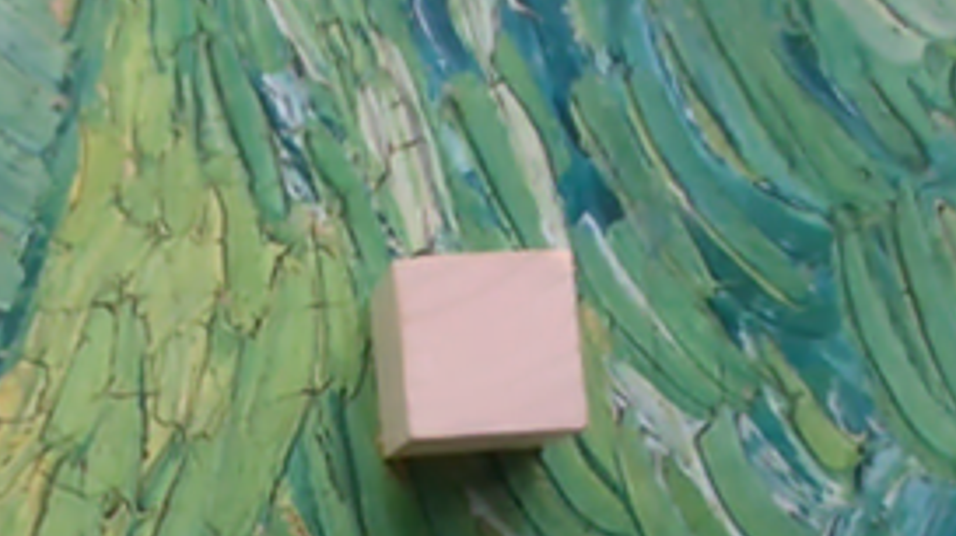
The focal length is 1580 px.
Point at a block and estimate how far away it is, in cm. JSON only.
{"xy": [474, 313], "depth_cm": 25.5}
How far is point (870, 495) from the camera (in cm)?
29.4
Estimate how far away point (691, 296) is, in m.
0.292
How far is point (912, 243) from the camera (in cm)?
29.8
